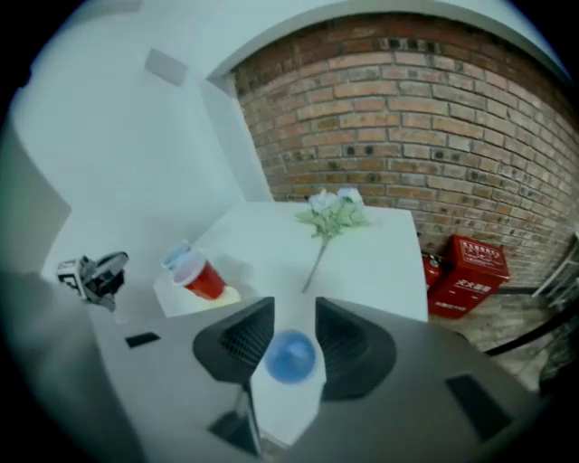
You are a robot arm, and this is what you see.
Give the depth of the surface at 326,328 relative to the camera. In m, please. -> 0.094 metres
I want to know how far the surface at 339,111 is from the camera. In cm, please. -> 42.4 centimetres
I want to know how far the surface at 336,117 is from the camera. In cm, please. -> 44.3 centimetres
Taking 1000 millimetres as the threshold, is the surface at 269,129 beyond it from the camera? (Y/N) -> N
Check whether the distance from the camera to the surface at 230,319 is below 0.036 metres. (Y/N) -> N
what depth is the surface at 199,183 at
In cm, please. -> 61.7 centimetres
